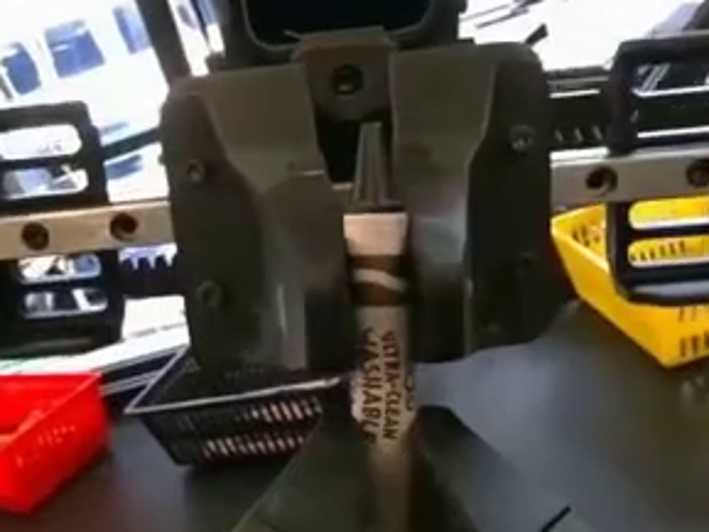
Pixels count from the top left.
the spot at column 104, row 28 distance from viewpoint: 290.5 centimetres
estimated depth of the spot at column 62, row 484: 55.4 centimetres
depth at the spot at column 545, row 182: 14.9 centimetres
dist the spot at column 295, row 486 to the spot at column 504, row 418: 41.3 centimetres
sensor-to-spot at column 295, row 486 distance: 7.9 centimetres
the spot at column 504, row 418 vs the spot at column 393, row 251 farther: the spot at column 504, row 418
camera range to the spot at column 695, row 87: 17.9 centimetres
